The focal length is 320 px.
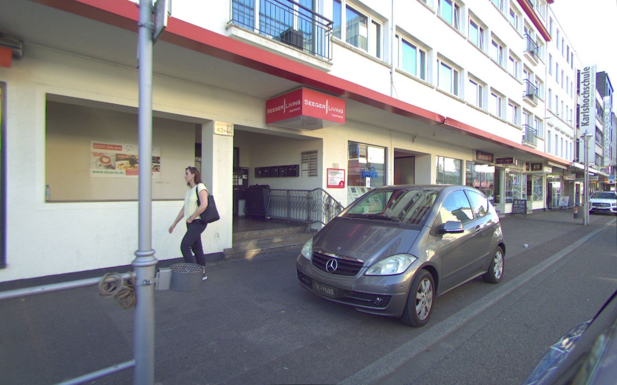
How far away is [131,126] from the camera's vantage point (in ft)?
23.3

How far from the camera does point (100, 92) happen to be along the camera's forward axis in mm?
4990

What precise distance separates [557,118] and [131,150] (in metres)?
32.3

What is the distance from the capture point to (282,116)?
642 cm

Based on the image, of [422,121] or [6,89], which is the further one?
[422,121]

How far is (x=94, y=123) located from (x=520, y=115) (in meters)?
23.0

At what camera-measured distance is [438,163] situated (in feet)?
50.0

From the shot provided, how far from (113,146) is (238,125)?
271 centimetres

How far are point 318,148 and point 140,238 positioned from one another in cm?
465

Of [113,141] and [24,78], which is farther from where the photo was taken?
[113,141]

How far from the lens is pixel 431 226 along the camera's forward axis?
12.4 ft

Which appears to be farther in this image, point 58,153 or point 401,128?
point 401,128

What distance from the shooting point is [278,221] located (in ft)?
30.6

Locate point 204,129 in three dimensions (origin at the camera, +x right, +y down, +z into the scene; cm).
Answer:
(-203, -116, 648)

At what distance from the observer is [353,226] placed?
417 cm

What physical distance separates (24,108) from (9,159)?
2.30 feet

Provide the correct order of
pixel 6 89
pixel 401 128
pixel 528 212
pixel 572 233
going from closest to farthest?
pixel 6 89
pixel 401 128
pixel 572 233
pixel 528 212

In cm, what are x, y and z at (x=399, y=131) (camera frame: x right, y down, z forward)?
(317, -184, 1068)

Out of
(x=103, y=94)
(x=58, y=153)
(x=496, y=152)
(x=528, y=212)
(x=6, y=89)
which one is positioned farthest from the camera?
(x=528, y=212)

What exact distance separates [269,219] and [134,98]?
520 cm

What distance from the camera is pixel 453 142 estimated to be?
44.0ft

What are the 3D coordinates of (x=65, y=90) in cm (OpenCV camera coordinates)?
(-350, -139, 467)

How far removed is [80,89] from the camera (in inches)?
189
